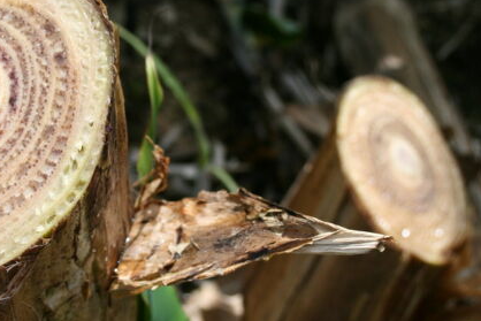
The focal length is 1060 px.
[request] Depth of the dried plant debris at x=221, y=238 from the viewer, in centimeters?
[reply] 49.0 cm
